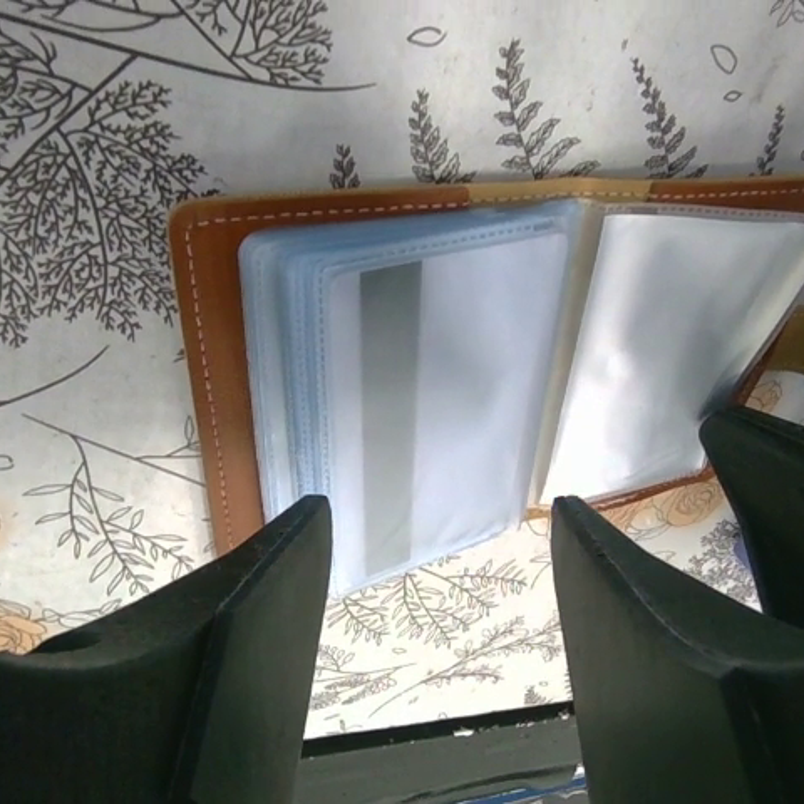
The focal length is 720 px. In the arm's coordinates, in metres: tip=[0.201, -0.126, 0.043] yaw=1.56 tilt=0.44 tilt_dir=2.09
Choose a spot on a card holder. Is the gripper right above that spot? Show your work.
Card holder: at (211, 221)
Going straight down, the gripper lands at: (412, 443)
Error right in the image: about -0.033 m
Error up in the image: about 0.054 m
Image right, in the arm's axes = (cos(yaw), sin(yaw)) = (cos(1.56), sin(1.56)) = (0.011, 1.000)
Image up, in the arm's axes = (-sin(yaw), cos(yaw)) = (-1.000, 0.011)
Move = error right * image right + error up * image up = -0.033 * (0.011, 1.000) + 0.054 * (-1.000, 0.011) = (-0.054, -0.032) m
Goal = tip + move = (0.201, -0.126) + (-0.054, -0.032) = (0.147, -0.158) m
Distance to move = sqrt((-0.054)^2 + (-0.032)^2) = 0.063 m
Lined up (within 0.02 m)? 0.063 >= 0.02, so no
